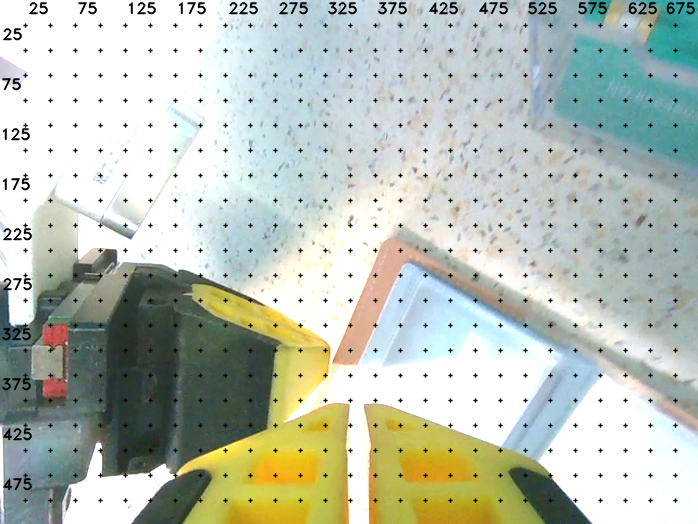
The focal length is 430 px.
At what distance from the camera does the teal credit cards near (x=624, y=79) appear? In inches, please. 4.2in
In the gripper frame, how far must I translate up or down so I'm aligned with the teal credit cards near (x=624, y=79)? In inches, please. 2.7in up
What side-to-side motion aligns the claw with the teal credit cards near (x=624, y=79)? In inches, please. 2.7in right
